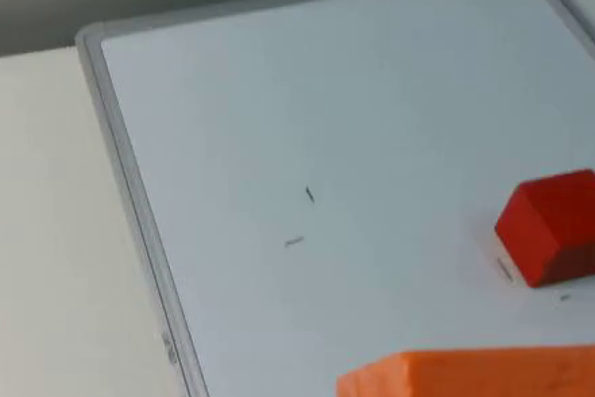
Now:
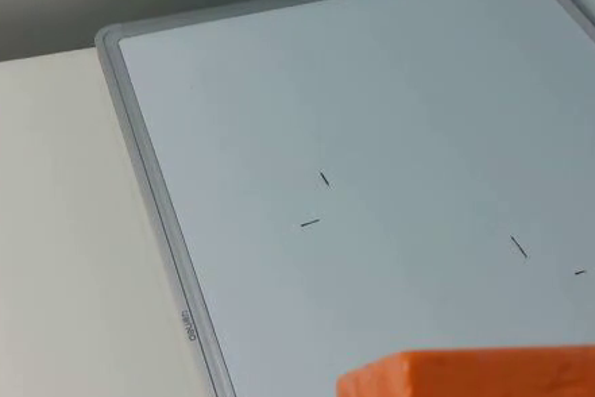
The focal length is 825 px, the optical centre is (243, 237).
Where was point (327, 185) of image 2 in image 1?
[311, 201]
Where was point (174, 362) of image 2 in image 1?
[151, 382]
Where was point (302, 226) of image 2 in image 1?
[286, 244]
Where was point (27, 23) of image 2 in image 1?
[9, 19]
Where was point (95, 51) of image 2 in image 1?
[75, 51]
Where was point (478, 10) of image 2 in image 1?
[470, 14]
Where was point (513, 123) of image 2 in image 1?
[501, 135]
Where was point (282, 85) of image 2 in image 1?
[268, 91]
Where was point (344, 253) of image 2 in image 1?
[326, 270]
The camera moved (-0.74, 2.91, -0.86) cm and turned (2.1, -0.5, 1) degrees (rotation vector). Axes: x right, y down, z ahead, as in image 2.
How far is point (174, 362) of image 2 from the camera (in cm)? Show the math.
In image 1: (151, 382)
Lens distortion: small
Without the rotation = (151, 382) rotated by (-2.1, 0.5, -1) degrees = (160, 415)
Parallax in y = 415 - 362 = 53 px
Pixels from centre = 415 - 237 = 178 px
Depth = (focal length * move down - pixels from centre * move ahead) / parallax = (825 * 2.91 - 178 * (-0.86)) / 53 = (2400.75 - (-153.08)) / 53 = 2553.83 / 53 = 48.2 cm
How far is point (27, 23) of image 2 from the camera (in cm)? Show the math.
In image 1: (9, 19)
Lens distortion: small
Without the rotation = (9, 19) rotated by (-2.1, 0.5, -1) degrees = (15, 56)
Parallax in y = 56 - 23 = 33 px
Pixels from centre = 56 - 237 = -181 px
Depth = (focal length * move down - pixels from centre * move ahead) / parallax = (825 * 2.91 - (-181) * (-0.86)) / 33 = (2400.75 - 155.66) / 33 = 2245.09 / 33 = 68.0 cm
